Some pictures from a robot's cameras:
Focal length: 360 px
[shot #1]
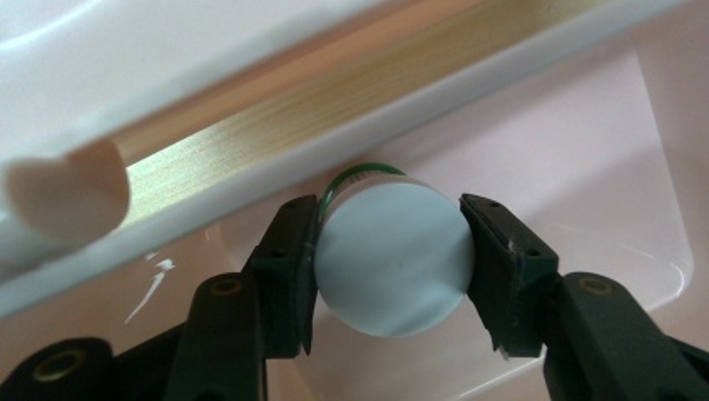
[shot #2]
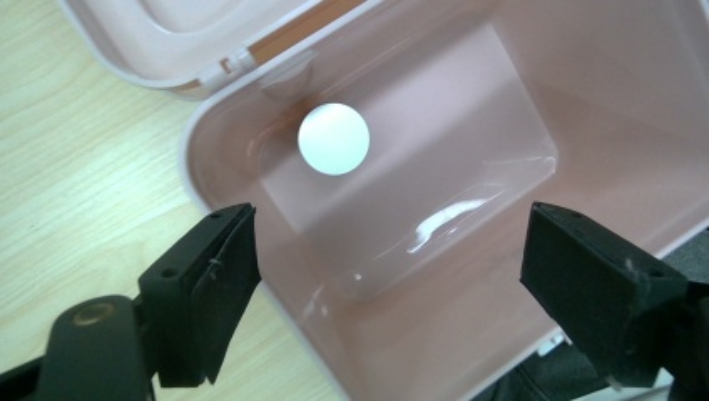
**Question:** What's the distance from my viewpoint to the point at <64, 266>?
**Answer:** Somewhere near 24 cm.

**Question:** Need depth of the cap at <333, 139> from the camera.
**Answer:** Depth: 20 cm.

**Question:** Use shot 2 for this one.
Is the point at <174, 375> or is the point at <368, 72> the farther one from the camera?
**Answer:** Looks like the point at <368, 72>.

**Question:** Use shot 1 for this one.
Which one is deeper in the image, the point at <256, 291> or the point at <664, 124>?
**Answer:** The more distant is the point at <664, 124>.

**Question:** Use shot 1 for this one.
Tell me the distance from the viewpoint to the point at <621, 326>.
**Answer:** Its depth is about 6 cm.

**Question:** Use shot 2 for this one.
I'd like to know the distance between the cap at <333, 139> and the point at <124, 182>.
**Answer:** Best guess: 15 cm.

